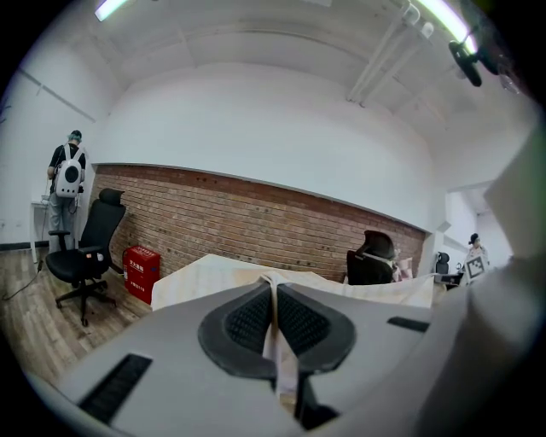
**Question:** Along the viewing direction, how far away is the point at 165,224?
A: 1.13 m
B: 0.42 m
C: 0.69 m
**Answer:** A

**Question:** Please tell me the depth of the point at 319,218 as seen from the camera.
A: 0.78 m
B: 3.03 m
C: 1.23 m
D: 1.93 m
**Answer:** C

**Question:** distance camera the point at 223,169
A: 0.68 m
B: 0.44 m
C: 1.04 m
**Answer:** C

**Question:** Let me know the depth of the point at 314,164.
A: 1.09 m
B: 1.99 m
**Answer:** A

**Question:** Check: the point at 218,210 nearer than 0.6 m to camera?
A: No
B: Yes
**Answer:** A

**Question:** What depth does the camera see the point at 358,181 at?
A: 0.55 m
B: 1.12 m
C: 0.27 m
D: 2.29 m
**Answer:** B

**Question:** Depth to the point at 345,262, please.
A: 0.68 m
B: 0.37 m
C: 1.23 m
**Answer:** C

